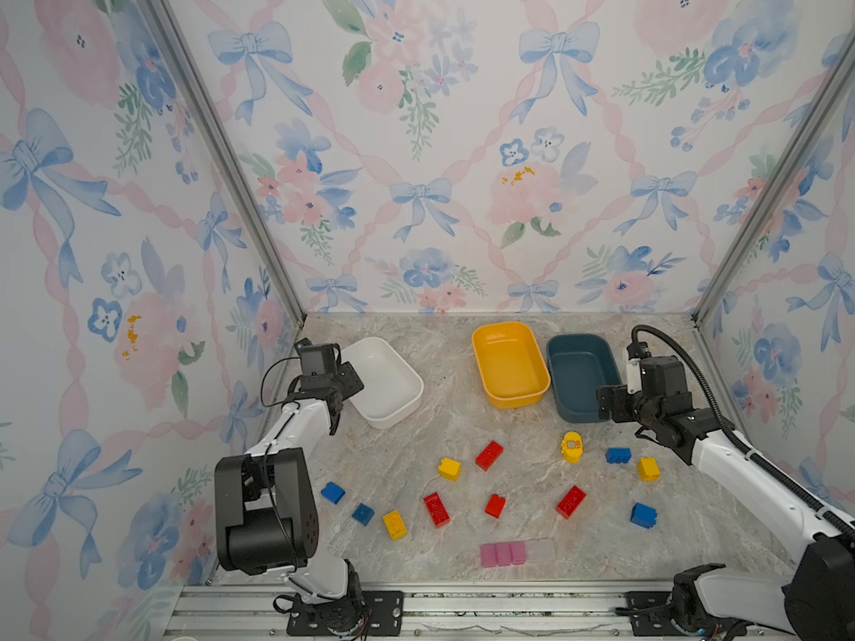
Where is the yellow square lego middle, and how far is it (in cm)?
(449, 469), 90.9 cm
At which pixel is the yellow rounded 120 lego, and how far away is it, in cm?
(572, 441), 94.6 cm
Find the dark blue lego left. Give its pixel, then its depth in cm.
(363, 514), 85.8 cm
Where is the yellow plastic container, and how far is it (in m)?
(511, 365), 1.164 m
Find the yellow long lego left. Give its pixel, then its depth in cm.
(394, 519), 84.8 cm
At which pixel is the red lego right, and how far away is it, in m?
(575, 495), 0.880 m
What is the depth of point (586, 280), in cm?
118.1
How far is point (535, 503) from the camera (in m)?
0.89
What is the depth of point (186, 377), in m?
0.78
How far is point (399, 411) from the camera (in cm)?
95.5
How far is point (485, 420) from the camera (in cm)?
101.2
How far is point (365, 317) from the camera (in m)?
1.23
